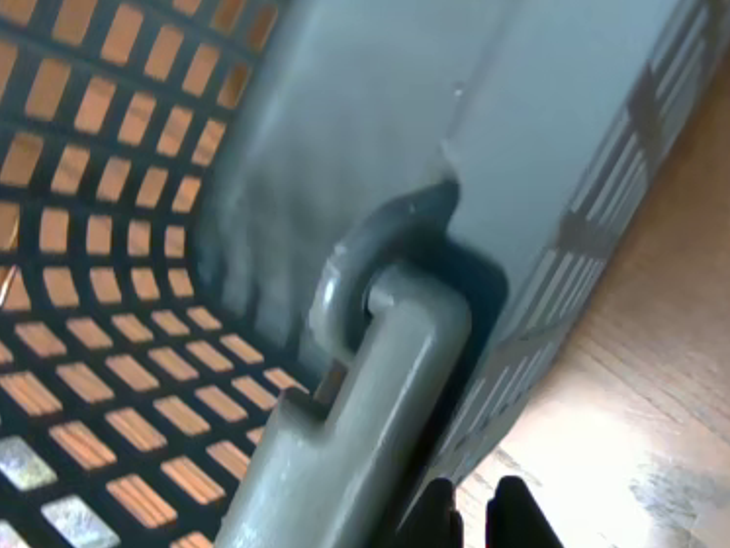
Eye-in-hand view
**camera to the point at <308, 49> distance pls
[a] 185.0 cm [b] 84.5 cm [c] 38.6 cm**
c

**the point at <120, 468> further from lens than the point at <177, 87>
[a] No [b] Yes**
a

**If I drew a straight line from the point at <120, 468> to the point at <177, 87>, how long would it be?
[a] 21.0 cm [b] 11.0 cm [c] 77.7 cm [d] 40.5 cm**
a

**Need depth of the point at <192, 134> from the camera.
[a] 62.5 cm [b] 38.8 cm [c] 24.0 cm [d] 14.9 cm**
b

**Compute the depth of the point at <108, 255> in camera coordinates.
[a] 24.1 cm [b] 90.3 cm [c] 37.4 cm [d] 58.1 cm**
c

